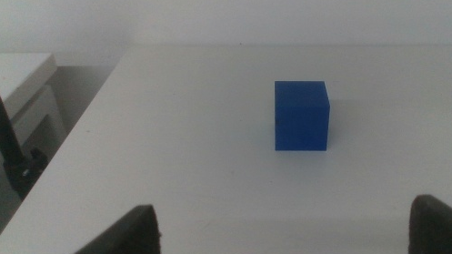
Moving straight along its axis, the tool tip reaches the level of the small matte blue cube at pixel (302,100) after 25.8 centimetres.
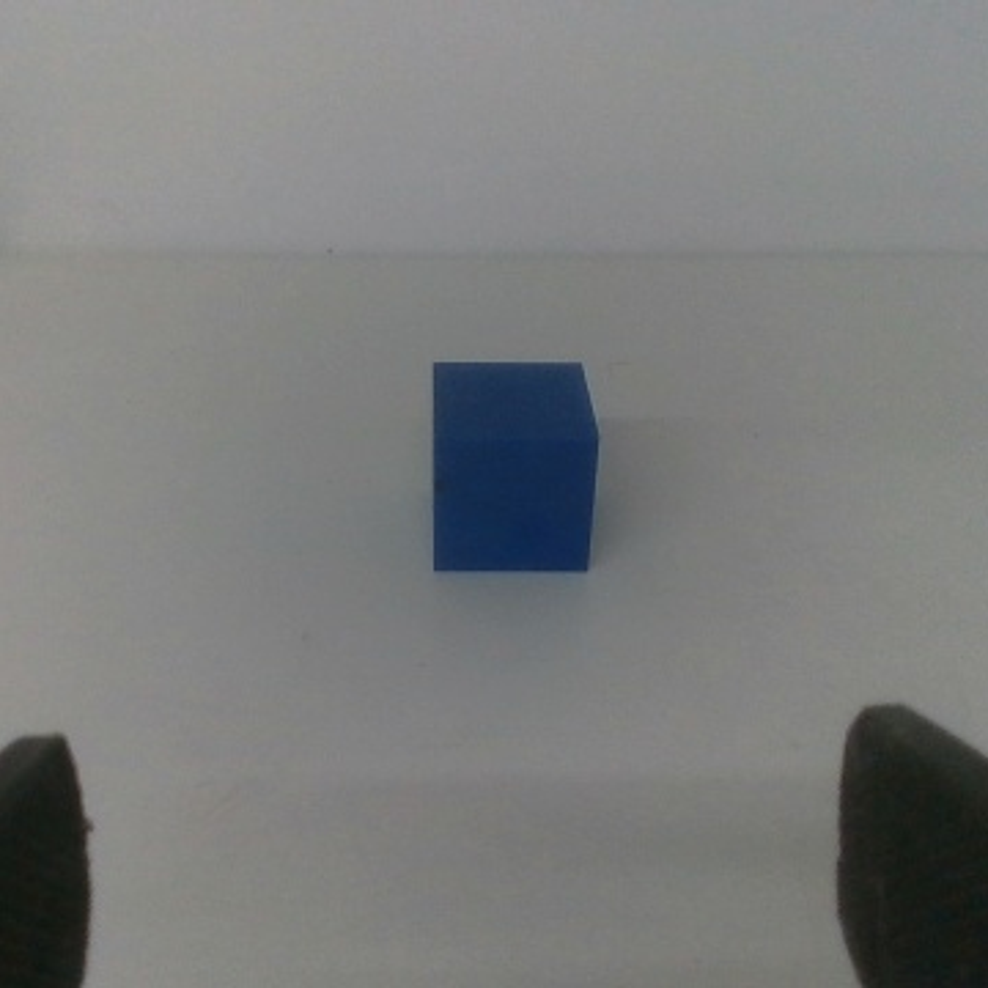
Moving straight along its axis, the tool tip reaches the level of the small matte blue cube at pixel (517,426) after 25.5 centimetres.
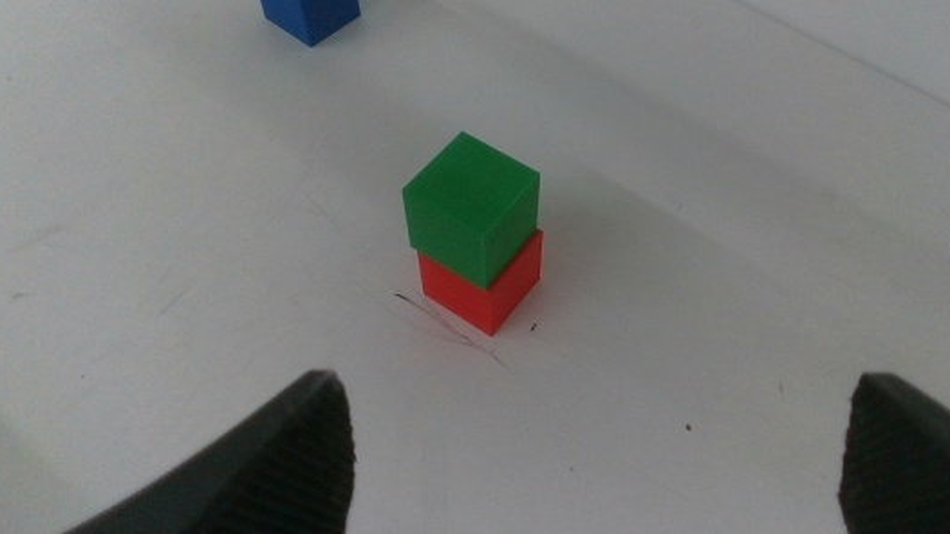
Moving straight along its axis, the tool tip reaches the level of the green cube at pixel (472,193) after 28.4 centimetres.
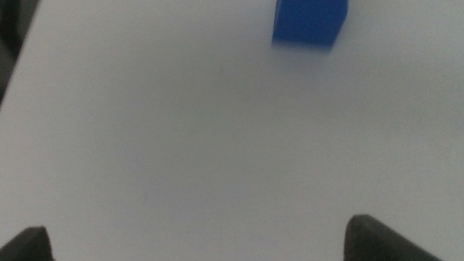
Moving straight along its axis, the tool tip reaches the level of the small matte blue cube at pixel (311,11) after 25.2 centimetres.
